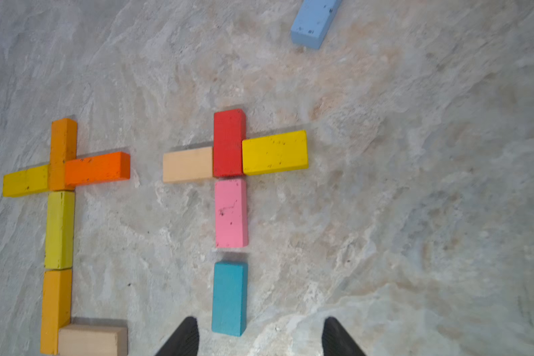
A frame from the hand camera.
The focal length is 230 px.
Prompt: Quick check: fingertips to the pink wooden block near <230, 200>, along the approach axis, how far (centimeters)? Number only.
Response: 13.2

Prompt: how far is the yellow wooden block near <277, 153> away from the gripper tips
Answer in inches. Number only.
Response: 5.8

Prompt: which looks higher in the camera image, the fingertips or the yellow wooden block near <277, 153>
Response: the yellow wooden block near <277, 153>

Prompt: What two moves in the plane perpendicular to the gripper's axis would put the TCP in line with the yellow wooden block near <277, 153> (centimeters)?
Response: right 1.2; up 3.2

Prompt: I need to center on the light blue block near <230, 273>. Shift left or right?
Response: left

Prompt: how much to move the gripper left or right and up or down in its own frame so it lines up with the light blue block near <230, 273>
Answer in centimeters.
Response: left 3.1; down 6.3

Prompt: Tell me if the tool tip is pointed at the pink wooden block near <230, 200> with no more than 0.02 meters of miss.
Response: no

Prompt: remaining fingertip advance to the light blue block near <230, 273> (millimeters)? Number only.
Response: 98

